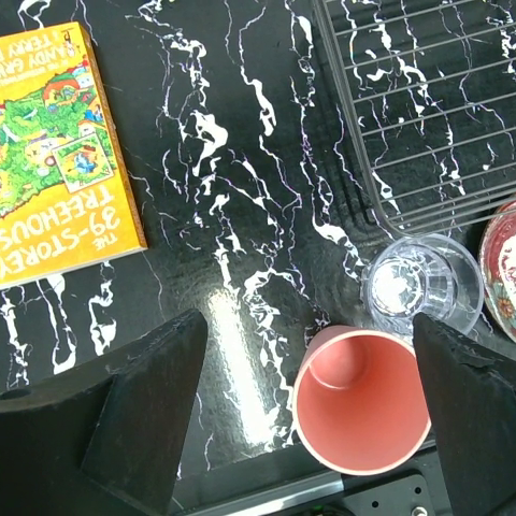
Question: Taking error as where the robot ended minus where it should be, in image x increasing rightward: if it should be at the book but ended at the cup, is the error negative or positive? Return JSON.
Answer: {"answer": "positive"}

Question: Would the centre of the photo get closer to the book if the book were nudged slightly leftward? Return JSON.
Answer: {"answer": "no"}

Question: Reading the image from its top edge downward, does the cup come after the book? Return JSON.
Answer: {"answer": "yes"}

Question: If this picture were rotated 90 degrees clockwise, which of the book or the cup would be further left? Return JSON.
Answer: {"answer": "the cup"}

